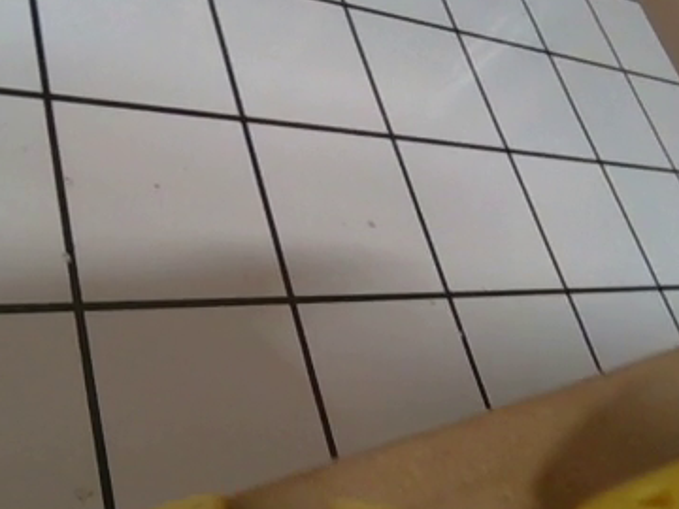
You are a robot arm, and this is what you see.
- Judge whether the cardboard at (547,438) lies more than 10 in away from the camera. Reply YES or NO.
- NO
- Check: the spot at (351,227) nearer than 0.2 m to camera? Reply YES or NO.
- NO
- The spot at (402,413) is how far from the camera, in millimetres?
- Estimated at 347 mm.
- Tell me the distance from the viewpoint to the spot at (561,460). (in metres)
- Close to 0.148 m.
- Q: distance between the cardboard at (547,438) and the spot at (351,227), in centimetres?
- 24.3 cm or so.
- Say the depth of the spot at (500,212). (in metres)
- The depth is 0.464 m.
